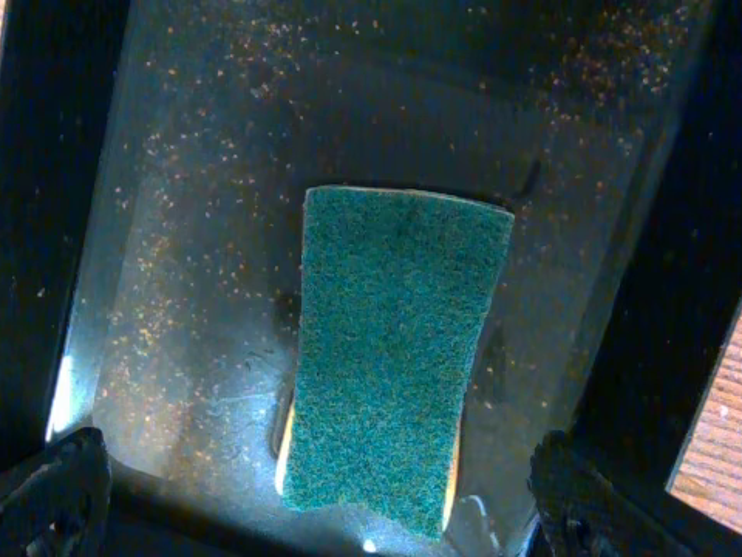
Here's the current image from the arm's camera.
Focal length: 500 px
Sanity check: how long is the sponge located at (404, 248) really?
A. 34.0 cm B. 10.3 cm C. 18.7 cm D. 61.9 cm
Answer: B.
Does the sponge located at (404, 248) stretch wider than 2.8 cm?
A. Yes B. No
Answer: A.
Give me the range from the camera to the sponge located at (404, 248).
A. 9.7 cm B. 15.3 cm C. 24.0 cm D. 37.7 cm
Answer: B.
